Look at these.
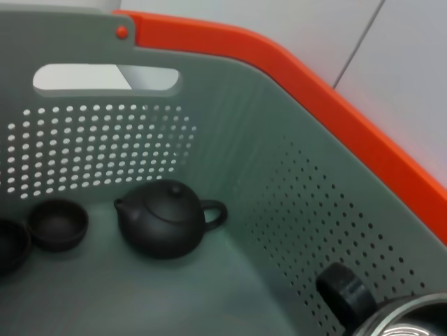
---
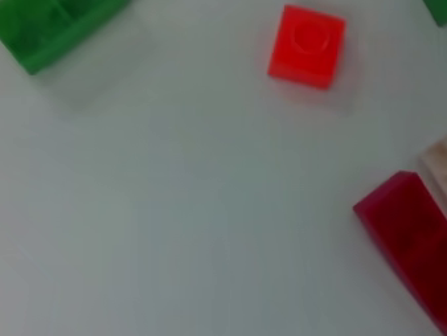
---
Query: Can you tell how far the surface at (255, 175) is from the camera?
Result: Around 197 mm.
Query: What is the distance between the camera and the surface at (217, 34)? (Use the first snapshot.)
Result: 334 mm, roughly.
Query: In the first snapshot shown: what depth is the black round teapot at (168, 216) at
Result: Estimated at 362 mm.
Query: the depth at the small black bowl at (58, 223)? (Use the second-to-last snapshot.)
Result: Roughly 359 mm.
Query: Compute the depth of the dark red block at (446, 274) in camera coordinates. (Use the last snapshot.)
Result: Roughly 187 mm.
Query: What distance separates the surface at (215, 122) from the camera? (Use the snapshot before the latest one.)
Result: It's about 388 mm away.
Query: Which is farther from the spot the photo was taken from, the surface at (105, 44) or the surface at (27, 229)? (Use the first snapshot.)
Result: The surface at (27, 229) is deeper.
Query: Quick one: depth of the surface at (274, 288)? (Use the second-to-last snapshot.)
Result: Looks like 390 mm.
